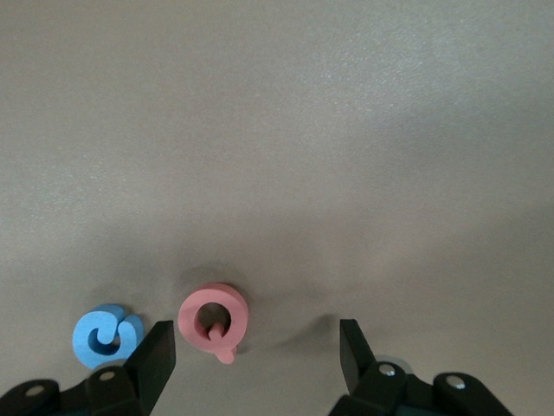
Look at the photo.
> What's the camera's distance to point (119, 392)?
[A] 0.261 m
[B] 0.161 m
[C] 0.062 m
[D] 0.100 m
D
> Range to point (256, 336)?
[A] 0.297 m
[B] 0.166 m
B
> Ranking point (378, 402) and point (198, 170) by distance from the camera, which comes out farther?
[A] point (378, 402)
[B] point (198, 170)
B
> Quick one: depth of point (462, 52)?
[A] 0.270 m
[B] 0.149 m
B
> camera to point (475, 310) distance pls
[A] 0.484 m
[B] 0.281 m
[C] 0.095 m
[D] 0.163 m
D
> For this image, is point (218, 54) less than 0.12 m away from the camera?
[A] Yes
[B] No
B
